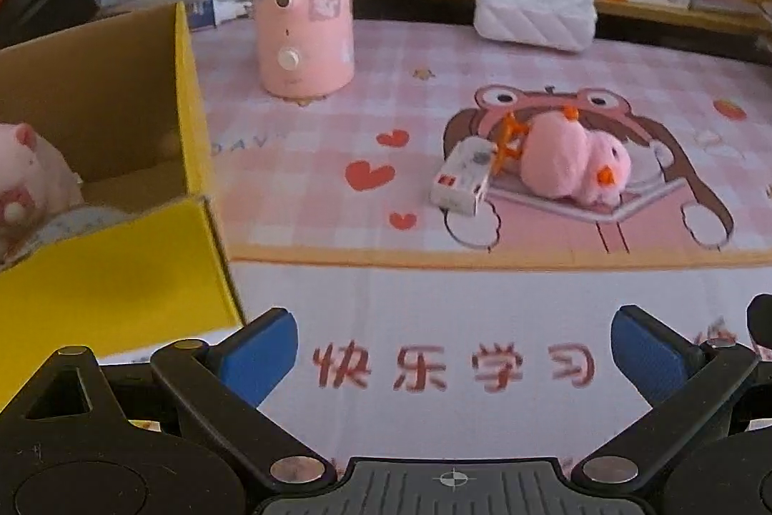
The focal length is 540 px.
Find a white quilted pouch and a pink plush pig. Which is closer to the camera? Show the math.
White quilted pouch: at (536, 21), depth: about 51.2 cm
Pink plush pig: at (11, 184), depth: about 20.7 cm
Depths: 20.7 < 51.2
Answer: pink plush pig
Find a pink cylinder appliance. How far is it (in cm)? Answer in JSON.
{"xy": [303, 21], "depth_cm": 38.8}
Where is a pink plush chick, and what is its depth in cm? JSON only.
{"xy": [571, 159], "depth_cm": 32.1}
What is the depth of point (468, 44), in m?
0.538
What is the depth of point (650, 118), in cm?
45.0
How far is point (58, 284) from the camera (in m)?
0.137
